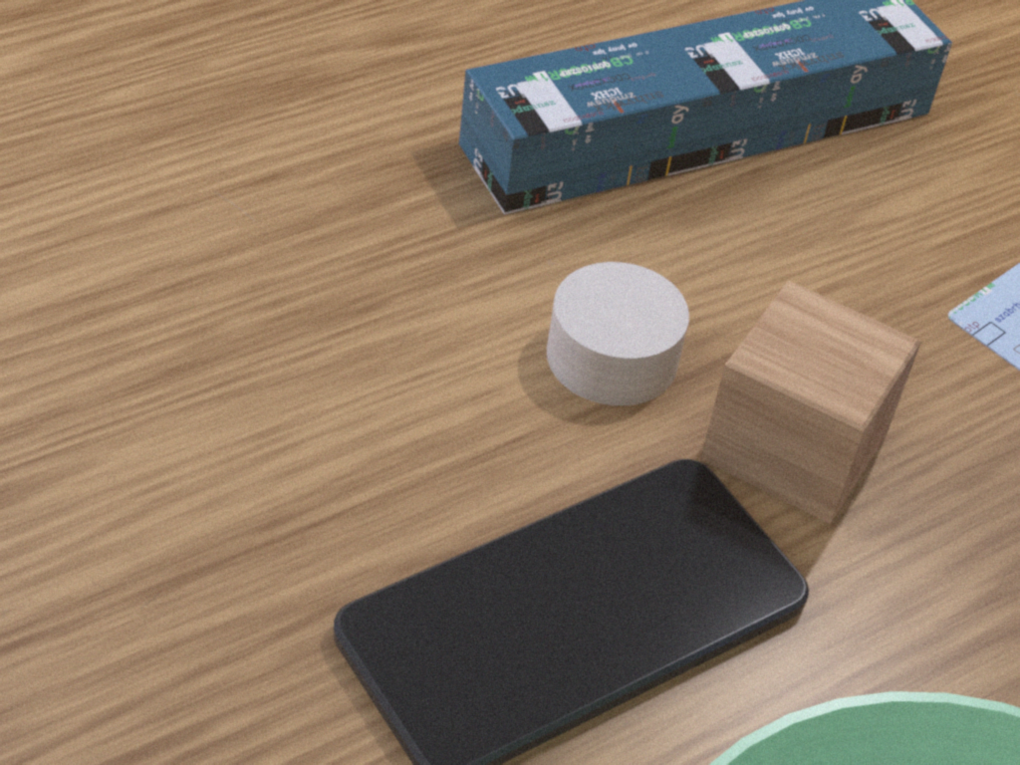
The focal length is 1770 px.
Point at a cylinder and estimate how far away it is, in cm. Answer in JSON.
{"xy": [617, 333], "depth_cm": 62.1}
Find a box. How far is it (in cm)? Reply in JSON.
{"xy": [695, 96], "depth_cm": 69.4}
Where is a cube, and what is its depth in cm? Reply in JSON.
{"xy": [808, 399], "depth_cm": 57.3}
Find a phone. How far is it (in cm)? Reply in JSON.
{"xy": [567, 617], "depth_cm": 55.7}
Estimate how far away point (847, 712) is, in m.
0.48
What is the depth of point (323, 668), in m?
0.55
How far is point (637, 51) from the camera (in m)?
0.71
